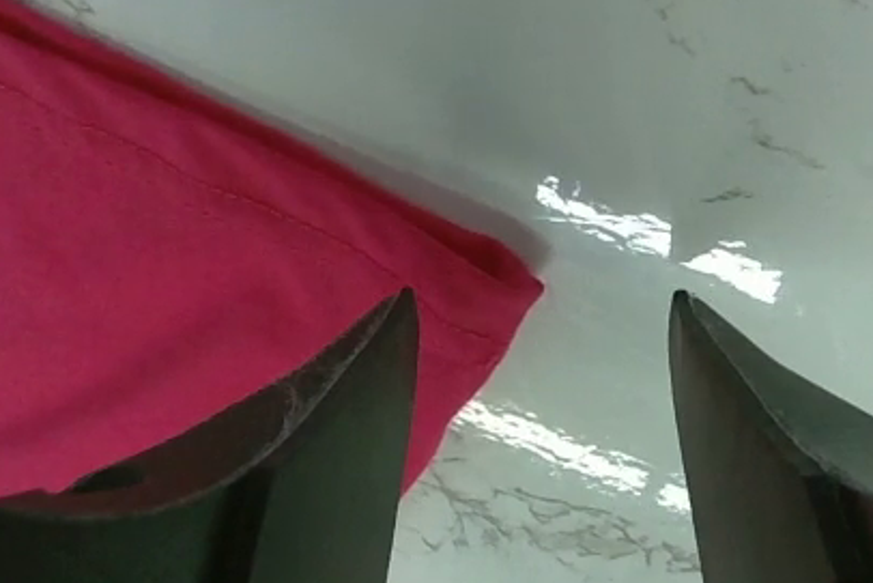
Is the gap between the fingertips and the red cloth seen at (x=104, y=252) smaller than 4 centimetres? Yes or no?
Answer:
No
